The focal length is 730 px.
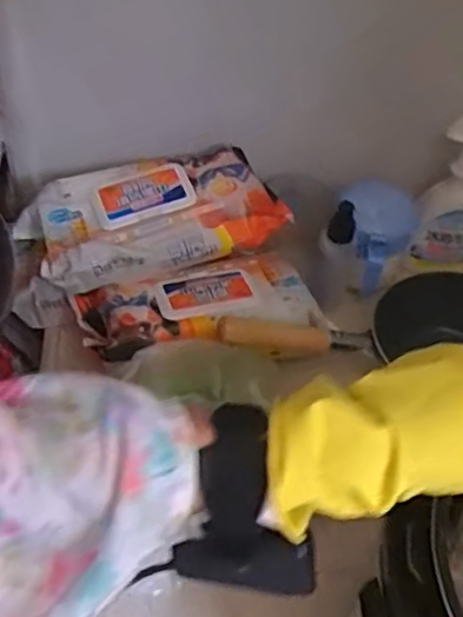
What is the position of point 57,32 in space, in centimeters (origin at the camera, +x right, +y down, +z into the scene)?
(-22.9, -36.3, 94.7)

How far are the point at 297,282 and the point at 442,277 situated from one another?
0.153 metres

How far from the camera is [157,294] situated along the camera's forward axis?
0.715m

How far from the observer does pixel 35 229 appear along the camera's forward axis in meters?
0.739

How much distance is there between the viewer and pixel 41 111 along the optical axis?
3.676 ft

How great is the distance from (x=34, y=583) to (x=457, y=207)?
0.591 m

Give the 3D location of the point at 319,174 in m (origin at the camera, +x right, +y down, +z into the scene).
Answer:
(0.100, -0.152, 0.828)

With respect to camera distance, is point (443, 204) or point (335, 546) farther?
point (443, 204)

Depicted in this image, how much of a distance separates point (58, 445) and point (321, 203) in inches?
22.48

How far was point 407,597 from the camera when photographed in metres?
0.387

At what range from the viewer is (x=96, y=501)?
34.3 centimetres

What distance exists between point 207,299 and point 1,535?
39.4 cm

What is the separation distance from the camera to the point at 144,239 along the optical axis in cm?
71.8

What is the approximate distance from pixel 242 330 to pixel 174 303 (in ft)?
0.243

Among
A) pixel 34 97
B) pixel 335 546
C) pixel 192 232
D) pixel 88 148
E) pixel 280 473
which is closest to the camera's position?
pixel 280 473

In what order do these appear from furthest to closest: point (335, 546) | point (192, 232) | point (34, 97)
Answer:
point (34, 97), point (192, 232), point (335, 546)

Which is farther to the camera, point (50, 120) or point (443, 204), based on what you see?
point (50, 120)

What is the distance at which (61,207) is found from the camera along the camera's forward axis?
2.368 feet

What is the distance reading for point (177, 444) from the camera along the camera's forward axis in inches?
13.86

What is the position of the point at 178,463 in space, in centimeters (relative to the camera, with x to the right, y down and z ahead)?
(-2.5, 7.2, 34.5)

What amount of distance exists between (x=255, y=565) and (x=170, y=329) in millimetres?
339

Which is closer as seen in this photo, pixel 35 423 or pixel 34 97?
pixel 35 423

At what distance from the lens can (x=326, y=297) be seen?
0.818 m
